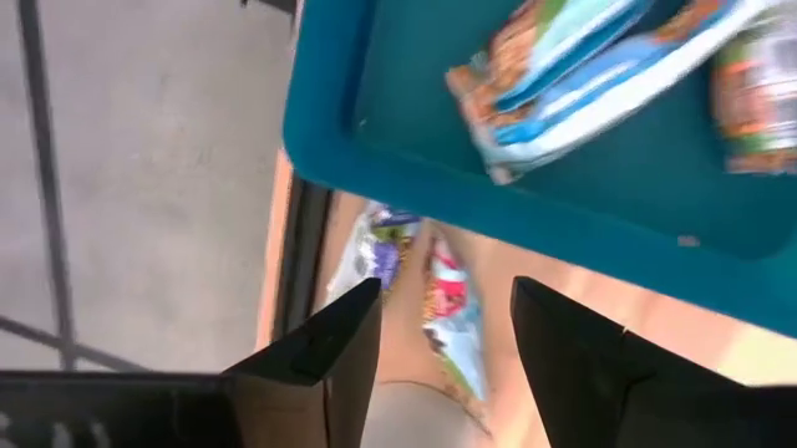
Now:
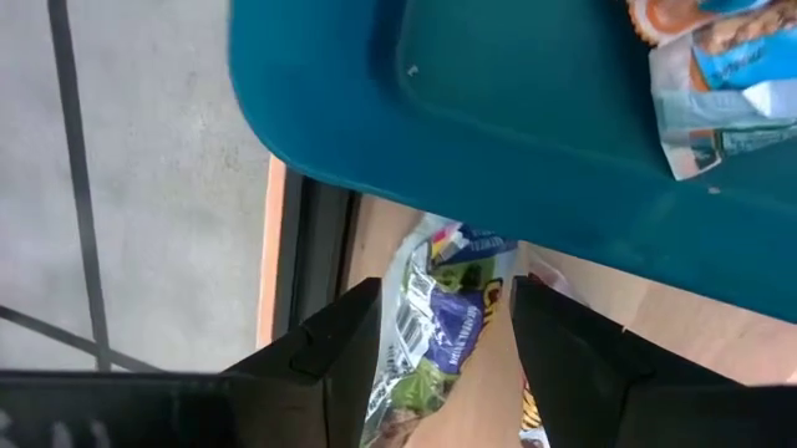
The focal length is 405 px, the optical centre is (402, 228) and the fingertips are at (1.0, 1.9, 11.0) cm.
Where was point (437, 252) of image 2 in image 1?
[375, 221]
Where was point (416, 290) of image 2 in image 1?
[365, 244]
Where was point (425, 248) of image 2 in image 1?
[369, 220]
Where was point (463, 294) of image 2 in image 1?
[390, 242]
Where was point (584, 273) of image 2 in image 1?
[458, 236]
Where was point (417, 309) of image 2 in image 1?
[366, 256]
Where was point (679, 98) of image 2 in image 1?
[488, 147]
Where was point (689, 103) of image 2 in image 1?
[494, 149]
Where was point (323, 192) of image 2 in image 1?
[313, 197]
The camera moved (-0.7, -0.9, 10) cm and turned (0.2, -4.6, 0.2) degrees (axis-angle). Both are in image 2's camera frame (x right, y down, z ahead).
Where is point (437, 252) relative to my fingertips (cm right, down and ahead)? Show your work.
Same point in image 1: (375, 221)
Lens distortion: small, but the shift is too small to rely on once the turn is undone
Estimated depth: about 11.8 cm
Right of the camera = (x - centre x) * depth / focal length = (437 - 402) * 11.8 / 405 = 1.0 cm
Down from the camera = (y - centre y) * depth / focal length = (252 - 228) * 11.8 / 405 = 0.7 cm
From the fingertips = (right, down, depth) - fingertips = (1.0, 0.7, 11.8) - (1.0, 1.9, 11.0) = (0.0, -1.2, 0.8) cm
Between the fingers? maybe
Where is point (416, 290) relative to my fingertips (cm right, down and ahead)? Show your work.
Same point in image 1: (365, 244)
Lens distortion: small
Corrected for the turn = (365, 244) rotated by (-0.2, 4.6, -0.2) degrees = (398, 245)
Shift in y = 245 - 290 = -45 px
Pixels from centre = 245 - 228 = 17 px
Depth = (focal length * move down - pixels from centre * move ahead) / shift = (405 * (-0.9) - 17 * 10) / (-45) = (-364.5 - 170) / (-45) = -534.5 / (-45) = 11.9 cm
Right of the camera = (x - centre x) * depth / focal length = (416 - 402) * 11.9 / 405 = 0.4 cm
Down from the camera = (y - centre y) * depth / focal length = (290 - 228) * 11.9 / 405 = 1.8 cm
From the fingertips = (right, down, depth) - fingertips = (0.4, 1.8, 11.9) - (1.0, 1.9, 11.0) = (-0.6, -0.1, 0.9) cm
Between the fingers? maybe
